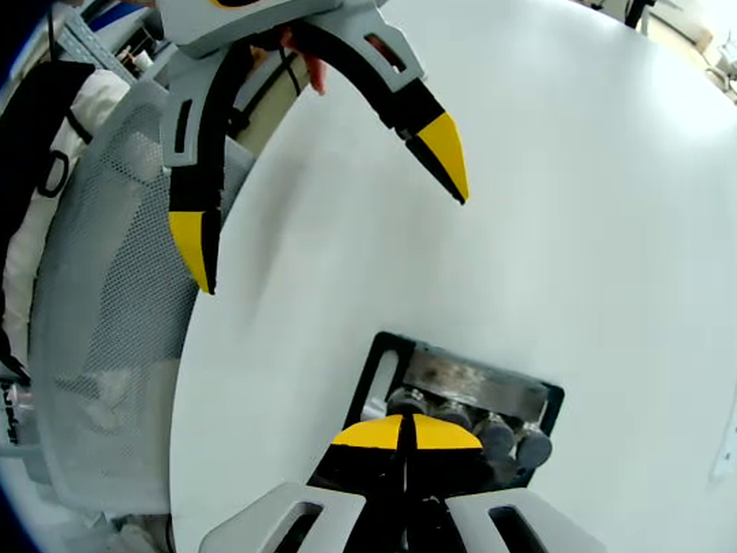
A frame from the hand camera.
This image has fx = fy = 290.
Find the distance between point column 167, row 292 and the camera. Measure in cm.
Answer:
25.3
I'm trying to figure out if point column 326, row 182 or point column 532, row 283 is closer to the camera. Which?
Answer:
point column 532, row 283
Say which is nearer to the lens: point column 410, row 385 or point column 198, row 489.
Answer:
point column 410, row 385
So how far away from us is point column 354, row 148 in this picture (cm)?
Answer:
24.1
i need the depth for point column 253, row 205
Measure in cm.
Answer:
25.1
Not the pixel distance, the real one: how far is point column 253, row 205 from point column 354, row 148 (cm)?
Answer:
10.6
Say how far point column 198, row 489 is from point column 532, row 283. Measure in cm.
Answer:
36.8
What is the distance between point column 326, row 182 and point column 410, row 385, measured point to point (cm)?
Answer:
17.7
